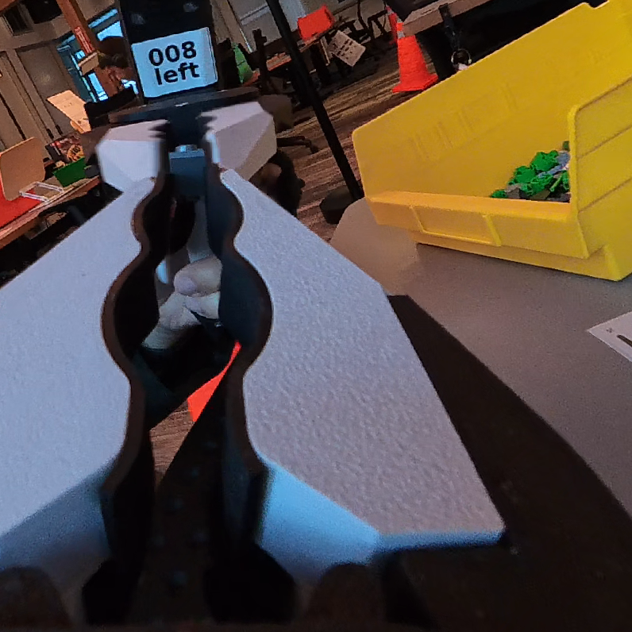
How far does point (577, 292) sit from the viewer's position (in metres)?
0.382

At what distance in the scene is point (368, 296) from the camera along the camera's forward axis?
3.93 inches

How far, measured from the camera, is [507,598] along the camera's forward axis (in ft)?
0.222

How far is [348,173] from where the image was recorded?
2.965 metres
